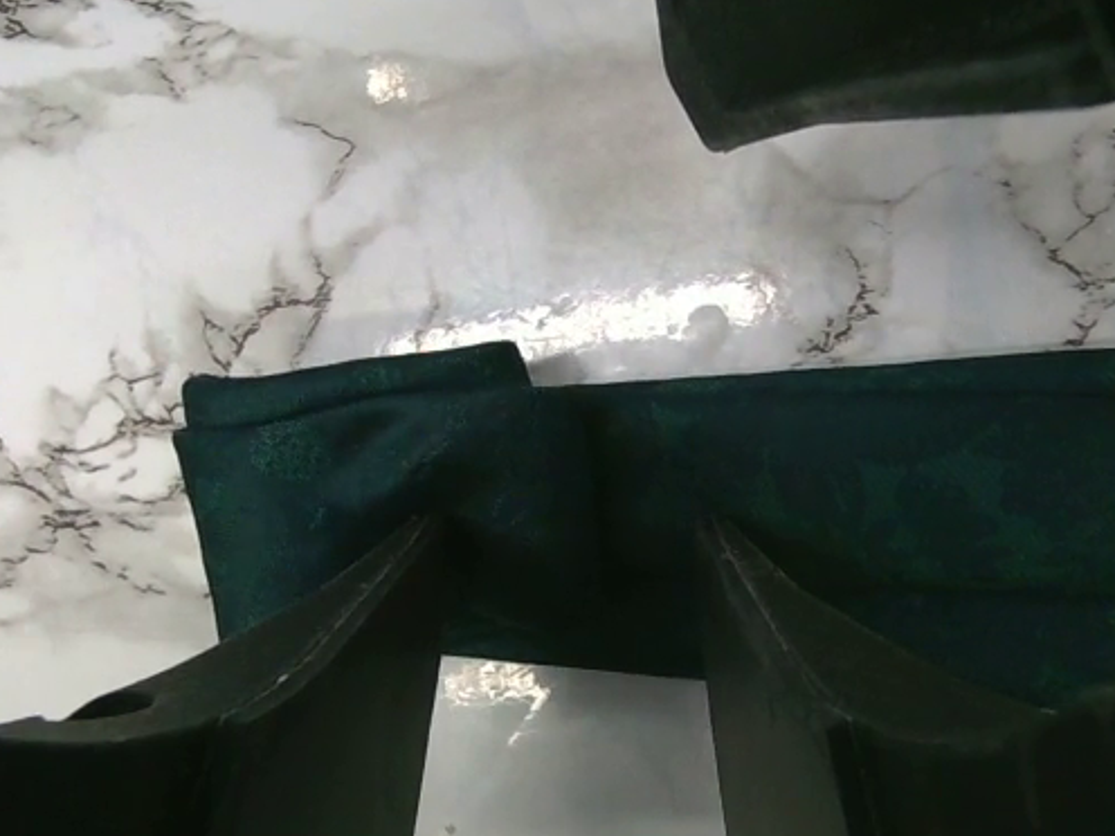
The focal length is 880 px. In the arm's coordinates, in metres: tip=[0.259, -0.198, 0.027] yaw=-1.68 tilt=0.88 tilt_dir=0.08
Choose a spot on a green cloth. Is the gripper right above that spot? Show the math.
Green cloth: pixel (1062, 522)
Spot straight below the gripper: (568, 541)
Offset right in the picture ≈ 0.078 m
Offset up in the picture ≈ 0.004 m
Picture right, in the arm's axes = (cos(yaw), sin(yaw)) = (cos(-1.68), sin(-1.68)) = (-0.109, -0.994)
Picture up, in the arm's axes = (-sin(yaw), cos(yaw)) = (0.994, -0.109)
Move = offset right × picture right + offset up × picture up = 0.078 × (-0.109, -0.994) + 0.004 × (0.994, -0.109) = (-0.005, -0.078) m
Target = tip + move = (0.259, -0.198) + (-0.005, -0.078) = (0.254, -0.276) m
Distance to move = √((-0.005)² + (-0.078)²) = 0.078 m
Lined up (within 0.02 m)? 0.078 ≥ 0.02, so no
